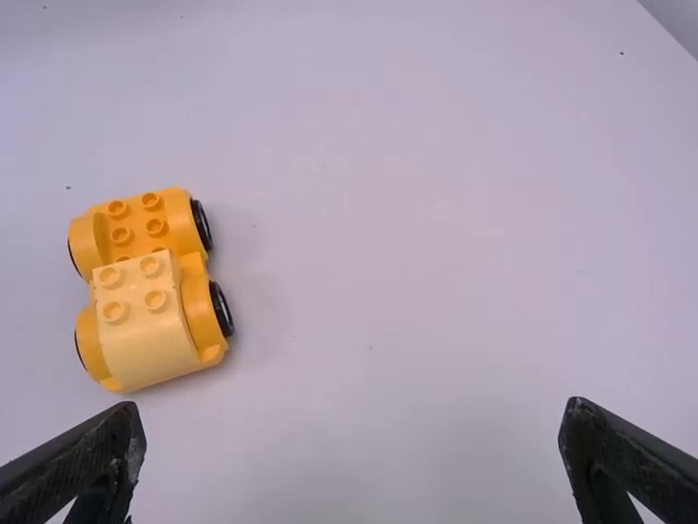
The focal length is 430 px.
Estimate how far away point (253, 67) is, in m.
0.289
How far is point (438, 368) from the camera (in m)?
0.205
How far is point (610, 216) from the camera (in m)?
0.248
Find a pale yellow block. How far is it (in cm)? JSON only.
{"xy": [148, 348], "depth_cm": 16.8}
